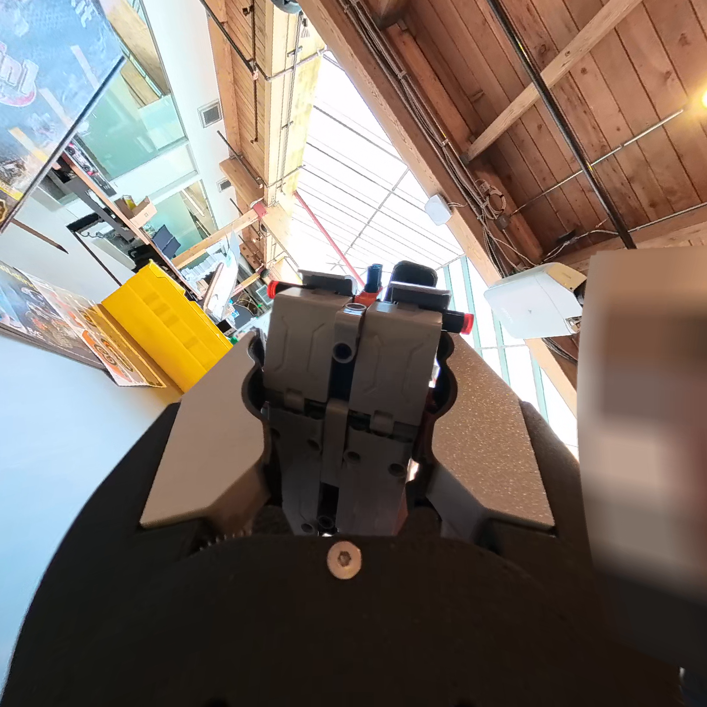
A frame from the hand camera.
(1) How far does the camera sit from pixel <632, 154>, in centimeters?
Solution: 193 cm.
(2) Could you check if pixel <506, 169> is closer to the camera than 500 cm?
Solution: Yes.
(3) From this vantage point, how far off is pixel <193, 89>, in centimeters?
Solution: 461 cm.
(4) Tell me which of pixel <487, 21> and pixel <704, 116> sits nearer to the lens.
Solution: Pixel <704, 116>.
